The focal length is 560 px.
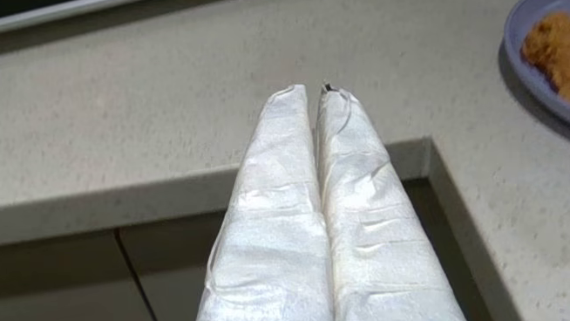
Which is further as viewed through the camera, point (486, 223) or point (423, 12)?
point (423, 12)

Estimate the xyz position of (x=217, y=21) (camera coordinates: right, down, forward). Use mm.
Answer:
(-57, -115, 460)

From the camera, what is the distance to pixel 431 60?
1.313 feet

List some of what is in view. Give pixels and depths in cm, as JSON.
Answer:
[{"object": "counter", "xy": [184, 92], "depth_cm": 39.7}]

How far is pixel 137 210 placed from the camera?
355mm

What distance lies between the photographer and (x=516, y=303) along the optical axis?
11.08 inches

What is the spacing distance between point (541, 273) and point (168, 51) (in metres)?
0.30

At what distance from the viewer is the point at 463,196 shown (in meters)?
0.33

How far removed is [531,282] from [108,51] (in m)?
0.34

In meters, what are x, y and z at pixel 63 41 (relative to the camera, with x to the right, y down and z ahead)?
(-0.189, -0.101, 0.463)

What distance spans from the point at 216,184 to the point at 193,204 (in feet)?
0.08

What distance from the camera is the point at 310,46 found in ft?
1.38

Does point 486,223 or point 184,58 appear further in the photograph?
point 184,58

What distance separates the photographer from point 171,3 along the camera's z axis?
1.604ft

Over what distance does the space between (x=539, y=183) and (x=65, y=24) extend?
396 millimetres

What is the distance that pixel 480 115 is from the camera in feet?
1.19

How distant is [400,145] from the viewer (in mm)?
354
